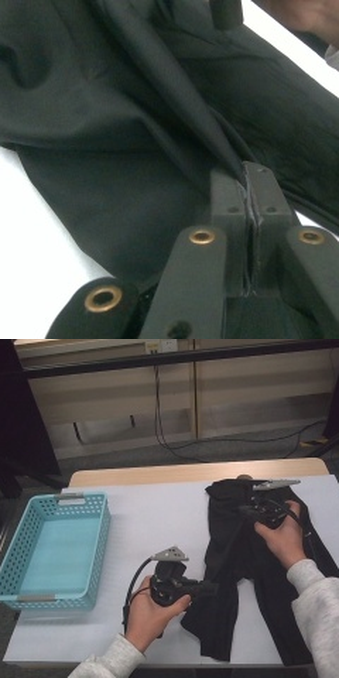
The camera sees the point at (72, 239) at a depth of 15.5 cm.
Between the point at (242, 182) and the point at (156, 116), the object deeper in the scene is the point at (156, 116).
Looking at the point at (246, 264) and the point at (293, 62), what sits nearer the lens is the point at (246, 264).
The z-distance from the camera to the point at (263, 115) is 27.6 cm.
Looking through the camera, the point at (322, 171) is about 26.0 cm away.
